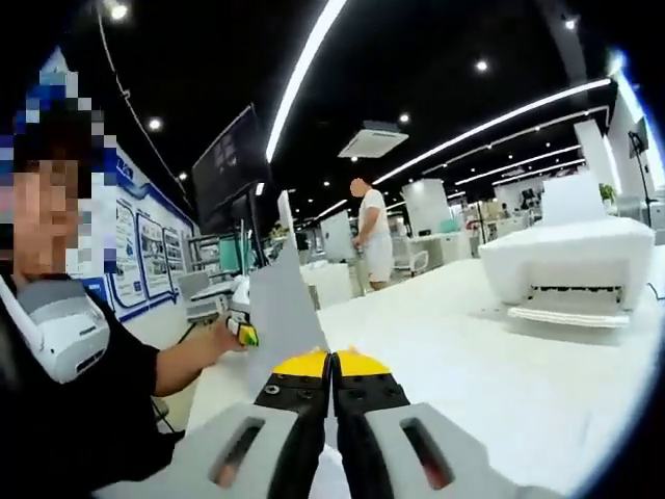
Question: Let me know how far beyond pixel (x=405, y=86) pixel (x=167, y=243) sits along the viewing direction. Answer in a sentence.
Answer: Measured from the camera, pixel (x=167, y=243) sits behind pixel (x=405, y=86) by 0.8m.

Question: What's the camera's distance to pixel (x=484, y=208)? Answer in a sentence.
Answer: The camera sees pixel (x=484, y=208) at a depth of 4.2m.

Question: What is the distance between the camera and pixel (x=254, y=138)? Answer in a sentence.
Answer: From the viewpoint of this photo, pixel (x=254, y=138) is 0.7m away.

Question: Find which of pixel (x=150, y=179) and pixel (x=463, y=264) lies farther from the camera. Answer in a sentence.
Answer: Comparing how far pixel (x=150, y=179) and pixel (x=463, y=264) are from the camera, the farther is pixel (x=150, y=179).

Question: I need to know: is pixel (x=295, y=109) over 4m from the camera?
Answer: nope

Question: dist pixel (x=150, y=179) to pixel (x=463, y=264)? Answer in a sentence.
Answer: The distance from pixel (x=150, y=179) to pixel (x=463, y=264) is 3.8m.

